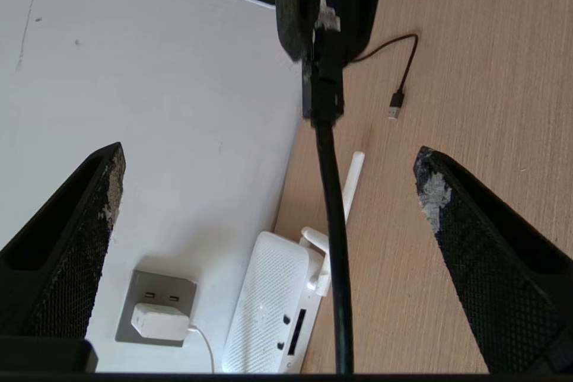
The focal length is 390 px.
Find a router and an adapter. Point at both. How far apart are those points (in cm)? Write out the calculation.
Router: at (272, 305), depth ≈ 48.3 cm
Adapter: at (159, 321), depth ≈ 46.1 cm
Difference in the image plane ≈ 13.8 cm
Depth difference = 48.3 - 46.1 = 2.2 cm
Straight-line distance = sqrt(difference in the image plane^2 + depth difference^2) = sqrt(13.8^2 + 2.2^2) = 14.0 cm
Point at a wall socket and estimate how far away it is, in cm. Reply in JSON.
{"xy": [153, 293], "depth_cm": 49.5}
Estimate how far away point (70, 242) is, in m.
0.082
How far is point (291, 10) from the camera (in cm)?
12.4
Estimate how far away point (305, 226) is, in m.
0.529
